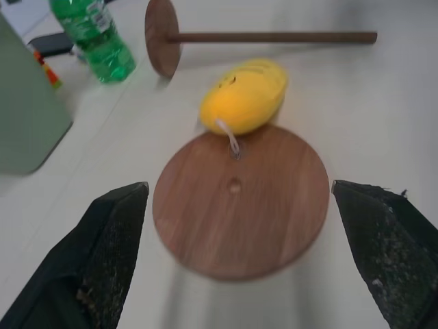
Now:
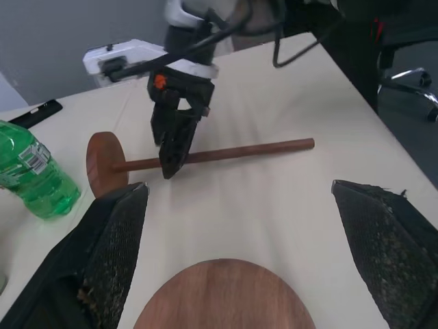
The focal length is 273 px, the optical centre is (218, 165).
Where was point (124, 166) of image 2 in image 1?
[178, 37]
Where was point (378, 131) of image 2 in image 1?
out of view
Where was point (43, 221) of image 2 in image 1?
[102, 84]
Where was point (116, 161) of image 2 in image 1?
[171, 31]
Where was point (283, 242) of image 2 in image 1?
[317, 120]
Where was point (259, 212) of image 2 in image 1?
[299, 93]
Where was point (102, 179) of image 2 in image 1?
[157, 41]
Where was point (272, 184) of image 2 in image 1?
[320, 72]
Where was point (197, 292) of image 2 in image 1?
[226, 144]
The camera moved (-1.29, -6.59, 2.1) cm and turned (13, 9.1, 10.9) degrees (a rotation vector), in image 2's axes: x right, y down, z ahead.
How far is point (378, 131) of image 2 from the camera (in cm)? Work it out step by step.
Same point in image 1: out of view, so can't triangulate
Depth ≈ 31.8 cm
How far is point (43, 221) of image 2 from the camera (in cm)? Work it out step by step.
Same point in image 1: (102, 84)
Lens distortion: small
Corrected for the turn = (102, 84) rotated by (-13, -9.1, -10.9) degrees = (43, 172)
Shift in y = 172 - 221 = -49 px
Pixels from centre = 172 - 165 = 7 px
Depth = (focal length × move down - pixels from centre × move ahead) / shift = (273 × (-6.59) - 7 × 2.1) / (-49) = (-1799.07 - 14.7) / (-49) = -1813.77 / (-49) = 37.0 cm
